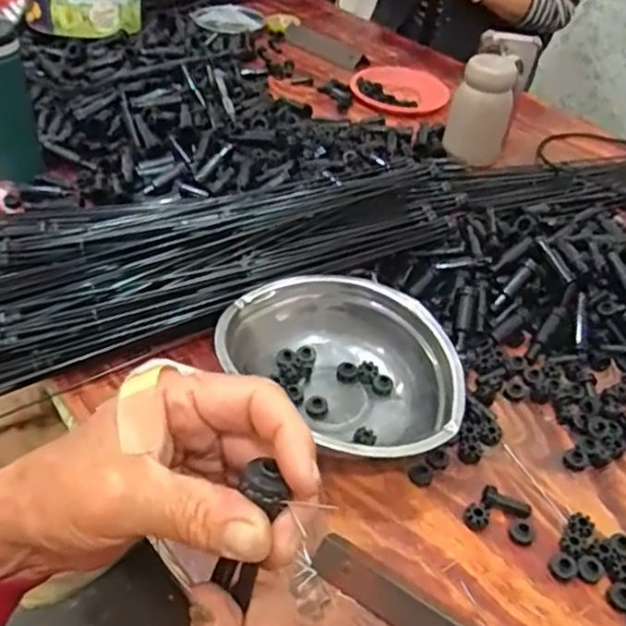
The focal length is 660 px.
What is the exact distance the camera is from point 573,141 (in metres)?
1.057

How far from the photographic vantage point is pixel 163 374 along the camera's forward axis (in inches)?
10.56

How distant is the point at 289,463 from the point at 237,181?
613 mm

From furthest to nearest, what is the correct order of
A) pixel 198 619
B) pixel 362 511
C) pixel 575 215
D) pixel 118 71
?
pixel 118 71 → pixel 575 215 → pixel 362 511 → pixel 198 619

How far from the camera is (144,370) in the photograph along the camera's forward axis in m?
0.269

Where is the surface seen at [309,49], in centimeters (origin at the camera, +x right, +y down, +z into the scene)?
(-0.6, -50.8, 126.3)

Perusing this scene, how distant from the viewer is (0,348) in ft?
1.857

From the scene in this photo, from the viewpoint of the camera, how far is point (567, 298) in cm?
69.0

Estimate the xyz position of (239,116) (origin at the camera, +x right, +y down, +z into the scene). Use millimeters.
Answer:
(-103, -274, 916)

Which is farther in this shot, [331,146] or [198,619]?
[331,146]

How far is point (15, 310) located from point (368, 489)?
356mm

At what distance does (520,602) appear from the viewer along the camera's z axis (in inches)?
18.61

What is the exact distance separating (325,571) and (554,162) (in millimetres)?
758

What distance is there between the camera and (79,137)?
34.93 inches

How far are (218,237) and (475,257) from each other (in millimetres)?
281

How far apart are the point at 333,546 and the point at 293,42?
1.065 meters

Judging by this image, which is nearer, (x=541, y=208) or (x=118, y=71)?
(x=541, y=208)

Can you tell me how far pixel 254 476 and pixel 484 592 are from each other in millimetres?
309

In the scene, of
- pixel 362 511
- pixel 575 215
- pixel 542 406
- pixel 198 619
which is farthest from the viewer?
pixel 575 215

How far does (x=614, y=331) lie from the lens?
66.9cm

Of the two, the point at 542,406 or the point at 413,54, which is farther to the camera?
the point at 413,54

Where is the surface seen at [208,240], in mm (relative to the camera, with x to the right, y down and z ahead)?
(-106, -73, 664)

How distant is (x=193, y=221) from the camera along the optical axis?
2.211 ft
